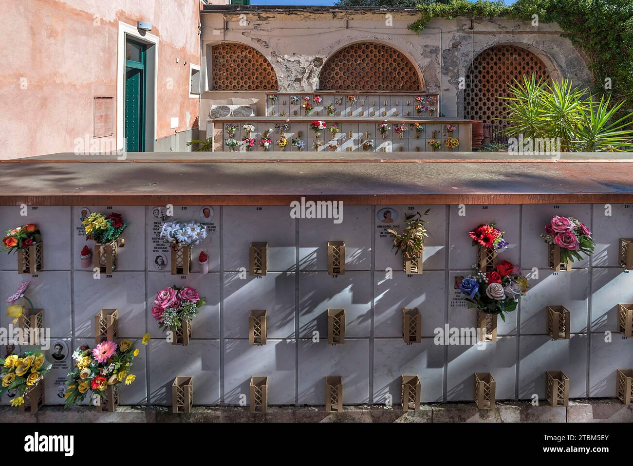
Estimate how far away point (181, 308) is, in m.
2.318
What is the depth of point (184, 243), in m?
2.293
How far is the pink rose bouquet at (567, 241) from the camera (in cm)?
232.0
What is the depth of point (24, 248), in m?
2.303
